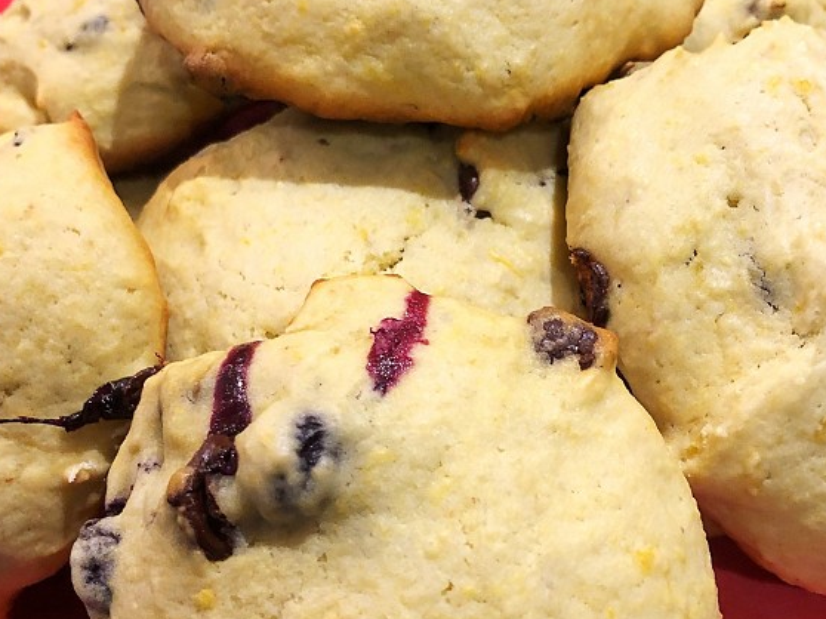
The cookie seen at (x=754, y=285): less than 20 centimeters from camera?
=> Yes
dist the cookie with chocolate chunk seen at (x=397, y=609) to the cookie seen at (x=754, y=285) in centimetres?
=> About 5.9 centimeters.
From the camera, how far is the cookie with chocolate chunk seen at (x=397, y=609) in centimetres?
=> About 15.5 centimeters.
Checking: how far is the spot at (x=227, y=462) from my camera right now in centimetres?
=> 15.9 centimeters or so.
Camera-to-spot at (x=353, y=612) range in centimetres?
=> Depth: 15.5 centimeters.
What's the range from the camera to the spot at (x=591, y=539) in centimetres?
=> About 15.9 centimeters from the camera.
So how far is the spot at (x=227, y=462) from the spot at (x=817, y=293) in centimetres?
=> About 7.1 centimeters.
